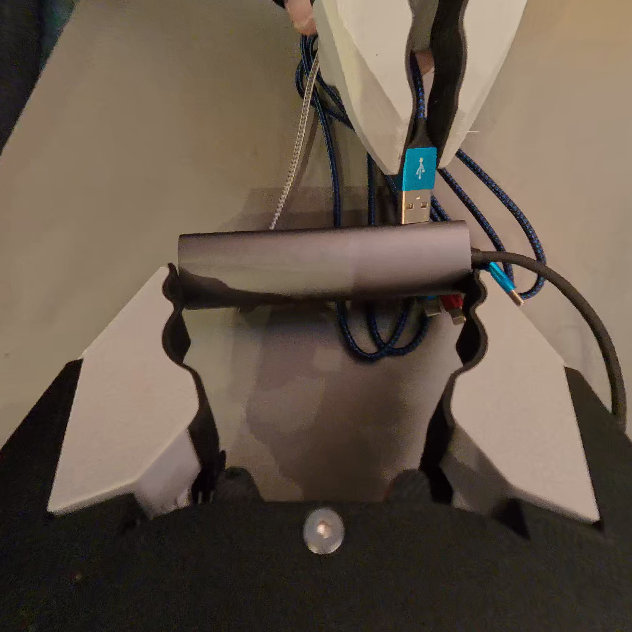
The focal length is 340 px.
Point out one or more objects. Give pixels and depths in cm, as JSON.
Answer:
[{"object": "blue USB plug", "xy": [419, 183], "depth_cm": 12.0}, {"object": "dark grey hub", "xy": [322, 258], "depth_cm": 12.5}, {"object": "desk", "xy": [136, 176], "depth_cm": 18.6}]

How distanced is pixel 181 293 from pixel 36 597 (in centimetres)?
9.0

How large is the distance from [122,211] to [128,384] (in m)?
0.141

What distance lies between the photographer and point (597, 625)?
0.142 feet

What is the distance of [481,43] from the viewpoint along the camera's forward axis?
0.100 meters

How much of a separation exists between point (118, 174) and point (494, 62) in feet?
0.616

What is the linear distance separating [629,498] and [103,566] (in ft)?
0.270

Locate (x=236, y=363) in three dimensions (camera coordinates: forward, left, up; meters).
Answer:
(0.162, 0.037, -0.020)

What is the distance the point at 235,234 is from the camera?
128 millimetres

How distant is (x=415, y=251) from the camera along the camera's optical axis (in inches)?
4.94

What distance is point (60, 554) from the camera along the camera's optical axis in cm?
5.3

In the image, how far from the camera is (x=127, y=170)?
18.8cm

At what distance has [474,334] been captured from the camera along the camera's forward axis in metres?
0.096

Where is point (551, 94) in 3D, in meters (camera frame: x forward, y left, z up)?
(0.179, -0.131, 0.125)

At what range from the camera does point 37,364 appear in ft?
0.551
